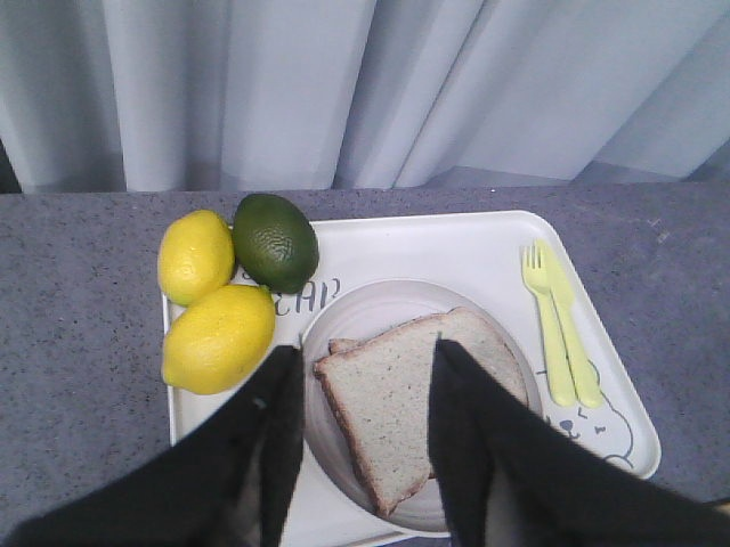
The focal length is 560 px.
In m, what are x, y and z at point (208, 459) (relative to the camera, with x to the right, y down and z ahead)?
(-0.020, 0.027, 0.073)

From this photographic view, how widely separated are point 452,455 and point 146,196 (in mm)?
443

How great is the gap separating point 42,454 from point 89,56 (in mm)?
279

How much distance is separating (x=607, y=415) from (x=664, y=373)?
8.7cm

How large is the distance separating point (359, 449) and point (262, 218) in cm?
18.1

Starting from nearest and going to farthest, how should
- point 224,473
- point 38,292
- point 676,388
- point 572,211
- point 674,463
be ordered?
point 224,473 → point 38,292 → point 674,463 → point 676,388 → point 572,211

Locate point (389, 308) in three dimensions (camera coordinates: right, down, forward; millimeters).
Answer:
(20, 51, 479)

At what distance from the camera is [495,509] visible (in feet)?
0.254

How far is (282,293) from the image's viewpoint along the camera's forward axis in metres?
0.443

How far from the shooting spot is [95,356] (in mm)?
404

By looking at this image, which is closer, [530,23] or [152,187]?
[530,23]

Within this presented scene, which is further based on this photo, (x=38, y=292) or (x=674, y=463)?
(x=674, y=463)

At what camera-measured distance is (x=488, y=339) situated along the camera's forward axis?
417 millimetres

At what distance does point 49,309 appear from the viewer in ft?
1.360

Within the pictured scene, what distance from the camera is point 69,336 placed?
40.7 cm

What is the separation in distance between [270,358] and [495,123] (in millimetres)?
526

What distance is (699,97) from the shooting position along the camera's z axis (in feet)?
1.971

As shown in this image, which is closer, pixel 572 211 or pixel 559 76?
pixel 559 76

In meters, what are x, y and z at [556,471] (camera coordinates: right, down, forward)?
(0.024, 0.028, 0.071)

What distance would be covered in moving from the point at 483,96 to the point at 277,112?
180 mm

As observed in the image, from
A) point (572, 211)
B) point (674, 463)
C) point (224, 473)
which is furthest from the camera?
point (572, 211)

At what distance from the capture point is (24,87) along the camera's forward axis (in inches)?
15.93

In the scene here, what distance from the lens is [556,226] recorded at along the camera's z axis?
0.587m
